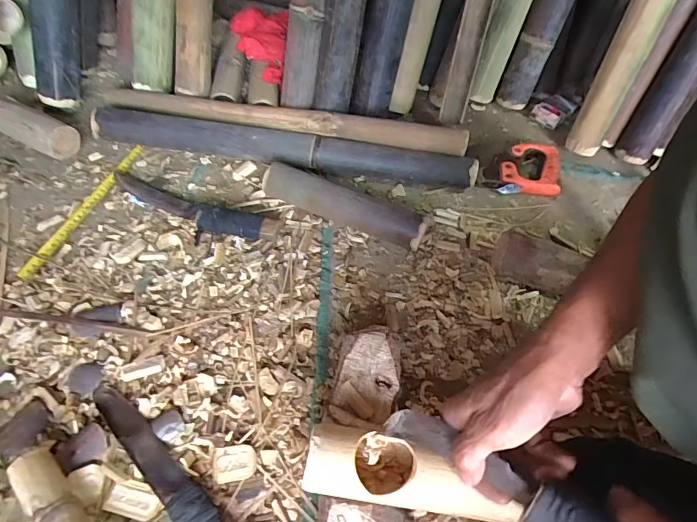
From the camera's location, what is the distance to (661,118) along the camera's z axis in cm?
74.3

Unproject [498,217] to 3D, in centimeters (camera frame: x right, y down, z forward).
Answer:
(25.3, -7.3, 70.9)

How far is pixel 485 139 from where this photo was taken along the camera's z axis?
2.728 feet

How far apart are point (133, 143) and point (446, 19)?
612 millimetres

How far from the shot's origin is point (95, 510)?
42.7 centimetres

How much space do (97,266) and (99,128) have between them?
0.26 m

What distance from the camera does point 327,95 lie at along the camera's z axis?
73.5 cm

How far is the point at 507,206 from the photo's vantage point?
729 mm

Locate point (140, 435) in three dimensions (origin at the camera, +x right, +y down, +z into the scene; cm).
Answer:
(-22.9, 19.2, 46.3)

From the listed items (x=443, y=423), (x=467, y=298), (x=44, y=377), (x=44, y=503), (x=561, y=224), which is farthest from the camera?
(x=561, y=224)

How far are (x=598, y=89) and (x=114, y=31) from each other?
3.094ft

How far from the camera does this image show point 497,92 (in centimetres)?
88.8

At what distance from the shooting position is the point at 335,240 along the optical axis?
66.2 centimetres

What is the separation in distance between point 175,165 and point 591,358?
0.68 metres

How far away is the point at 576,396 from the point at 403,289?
0.32m

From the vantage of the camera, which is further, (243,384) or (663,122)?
(663,122)

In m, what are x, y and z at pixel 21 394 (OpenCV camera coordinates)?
(-0.381, 0.156, 0.490)

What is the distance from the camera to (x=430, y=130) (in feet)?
2.26

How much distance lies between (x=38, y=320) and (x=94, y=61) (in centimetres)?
56.9

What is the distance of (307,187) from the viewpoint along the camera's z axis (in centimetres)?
63.4

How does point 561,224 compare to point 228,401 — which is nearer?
point 228,401

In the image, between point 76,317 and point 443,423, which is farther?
point 76,317

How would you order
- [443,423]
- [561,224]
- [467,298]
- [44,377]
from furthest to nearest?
[561,224]
[467,298]
[44,377]
[443,423]
